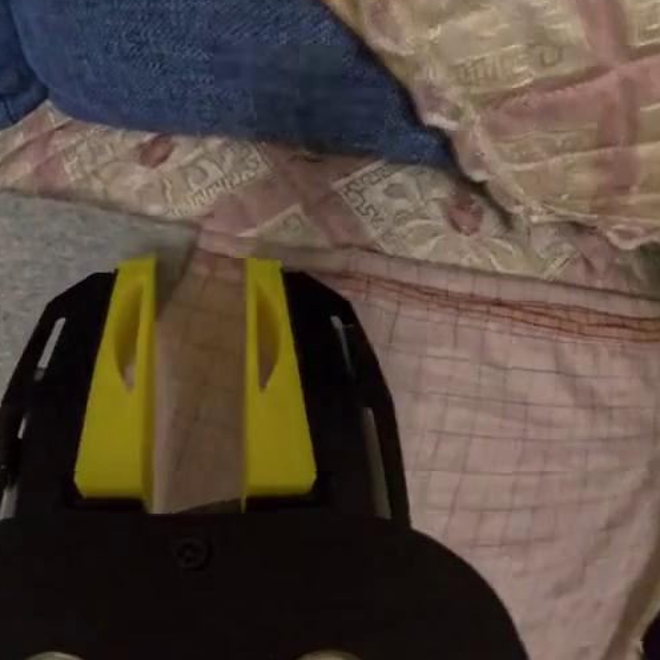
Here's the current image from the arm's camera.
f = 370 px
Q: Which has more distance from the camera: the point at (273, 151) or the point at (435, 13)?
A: the point at (273, 151)
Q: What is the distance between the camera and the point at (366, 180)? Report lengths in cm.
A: 24.9 cm
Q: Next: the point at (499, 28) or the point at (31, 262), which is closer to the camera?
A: the point at (499, 28)
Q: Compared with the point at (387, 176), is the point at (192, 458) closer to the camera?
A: yes
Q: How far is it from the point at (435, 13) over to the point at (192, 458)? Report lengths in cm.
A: 23.3 cm
